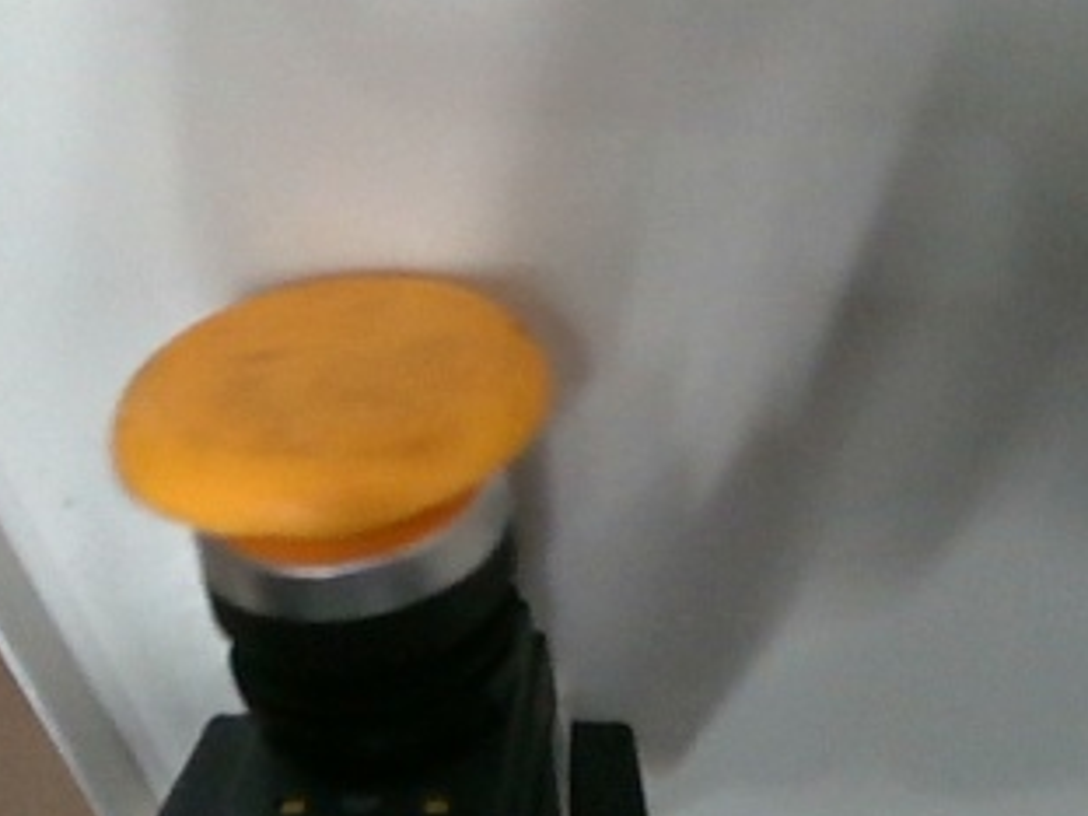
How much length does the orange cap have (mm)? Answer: 40
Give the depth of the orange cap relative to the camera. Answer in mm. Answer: 121
